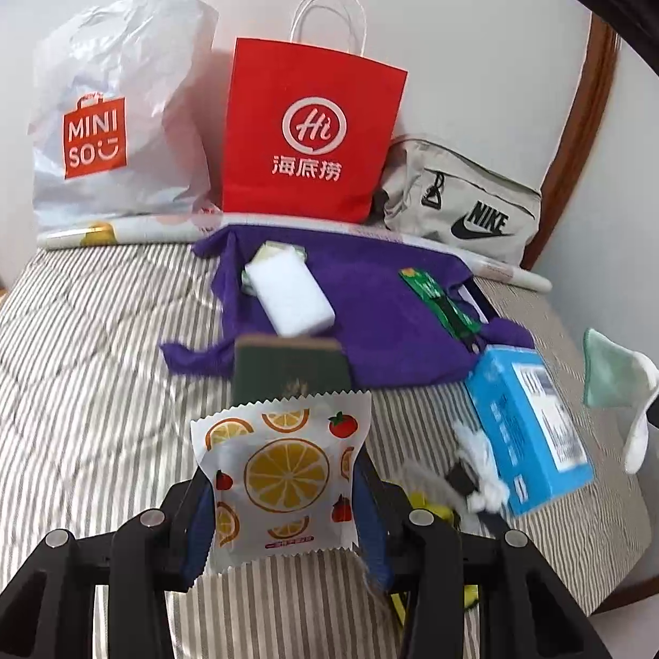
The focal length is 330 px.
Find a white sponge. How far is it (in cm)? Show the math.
Pixel: (291, 293)
Endpoints: (264, 308), (315, 281)
Size in the image = √((315 − 264)² + (308 − 281)²) = 58 px
Actual size ≈ 5.1 cm
Depth = focal length × actual size / size in the image = 330 × 5.1 / 58 = 29.0 cm
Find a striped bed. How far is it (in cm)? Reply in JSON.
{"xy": [76, 385], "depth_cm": 24.3}
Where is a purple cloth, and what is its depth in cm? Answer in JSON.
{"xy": [372, 299], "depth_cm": 37.0}
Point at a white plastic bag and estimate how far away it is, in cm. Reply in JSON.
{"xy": [114, 121], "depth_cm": 25.3}
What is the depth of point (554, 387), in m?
0.26
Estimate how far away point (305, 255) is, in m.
0.36
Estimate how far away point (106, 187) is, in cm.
31.0
